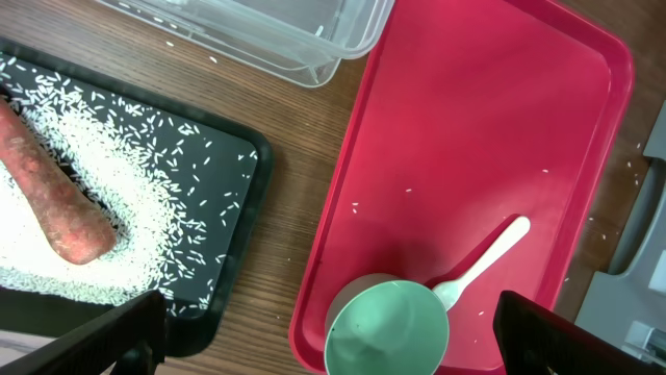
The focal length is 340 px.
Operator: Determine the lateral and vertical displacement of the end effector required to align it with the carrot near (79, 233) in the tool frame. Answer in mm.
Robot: left: 175 mm; down: 57 mm
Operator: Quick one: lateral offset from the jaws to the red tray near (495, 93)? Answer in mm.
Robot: right: 164 mm
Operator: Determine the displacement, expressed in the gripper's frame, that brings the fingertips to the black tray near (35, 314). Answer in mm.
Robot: left: 221 mm; down: 121 mm; forward: 111 mm
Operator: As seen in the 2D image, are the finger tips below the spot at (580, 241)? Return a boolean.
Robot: true
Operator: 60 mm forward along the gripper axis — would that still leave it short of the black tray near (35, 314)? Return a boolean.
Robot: true
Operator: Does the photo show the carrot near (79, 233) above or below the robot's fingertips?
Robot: above
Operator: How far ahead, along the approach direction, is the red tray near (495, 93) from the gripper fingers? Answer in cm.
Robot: 27.8 cm
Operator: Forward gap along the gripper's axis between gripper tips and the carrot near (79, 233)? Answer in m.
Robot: 0.122 m
